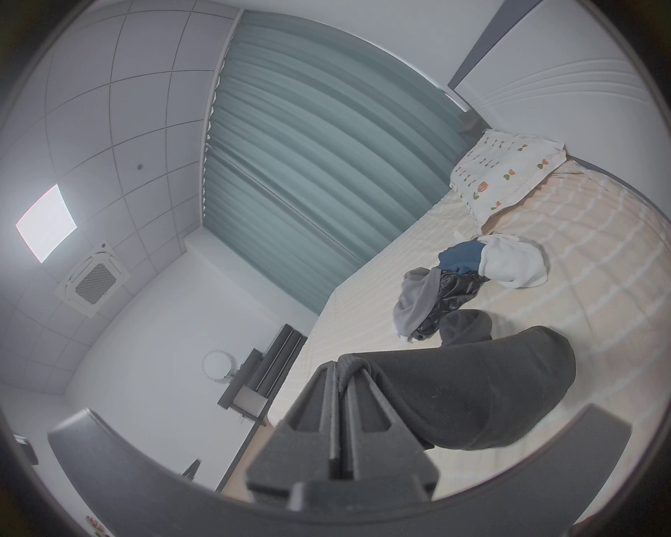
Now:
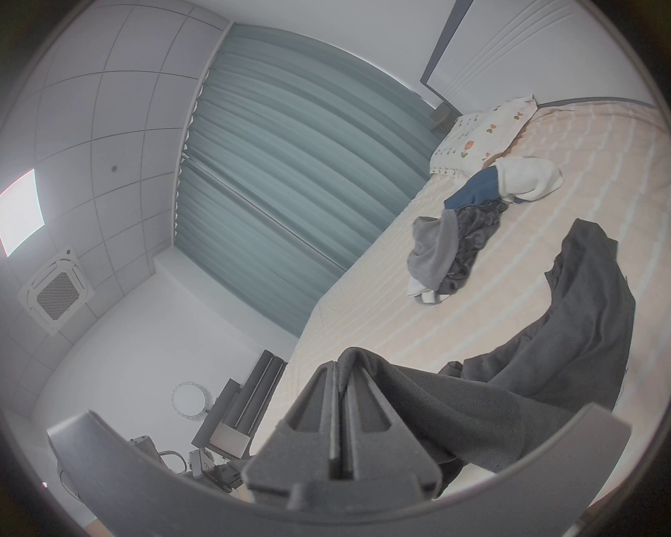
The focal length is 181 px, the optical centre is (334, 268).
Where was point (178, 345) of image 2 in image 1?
[208, 317]
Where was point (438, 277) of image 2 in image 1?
[409, 329]
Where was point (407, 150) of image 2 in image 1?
[431, 152]
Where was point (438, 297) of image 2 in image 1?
[411, 339]
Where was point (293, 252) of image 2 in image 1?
[314, 241]
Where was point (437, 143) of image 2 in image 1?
[462, 151]
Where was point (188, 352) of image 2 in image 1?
[217, 323]
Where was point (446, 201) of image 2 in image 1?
[440, 256]
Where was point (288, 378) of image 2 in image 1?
[303, 359]
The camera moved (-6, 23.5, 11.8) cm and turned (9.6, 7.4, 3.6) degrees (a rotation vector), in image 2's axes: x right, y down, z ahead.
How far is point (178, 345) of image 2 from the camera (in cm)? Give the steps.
Same point in image 1: (208, 317)
Lens distortion: too large to triangulate
Depth by eye: about 204.2 cm
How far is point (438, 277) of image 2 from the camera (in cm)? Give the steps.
Same point in image 1: (409, 329)
Lens distortion: too large to triangulate
Depth by eye: about 37.6 cm
